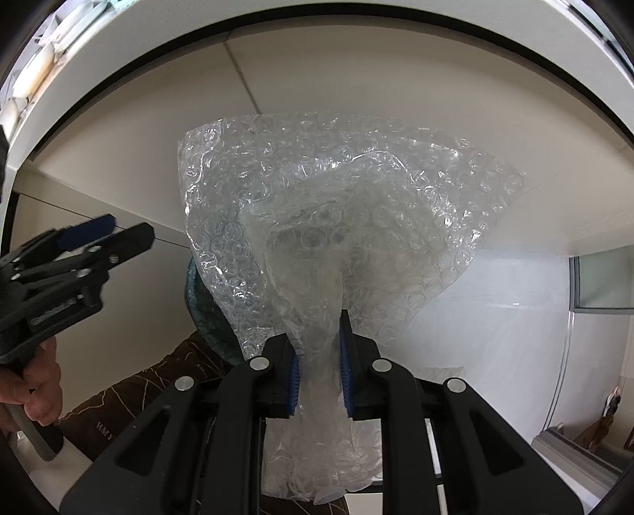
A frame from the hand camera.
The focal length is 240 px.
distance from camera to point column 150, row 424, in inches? 1.7 in
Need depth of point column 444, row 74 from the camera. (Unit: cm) 8.4 cm
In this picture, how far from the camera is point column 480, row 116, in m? 0.107 m
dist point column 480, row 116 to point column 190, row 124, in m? 0.187 m
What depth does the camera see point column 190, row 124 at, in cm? 12.9 cm
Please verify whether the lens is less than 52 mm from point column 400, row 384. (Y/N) N
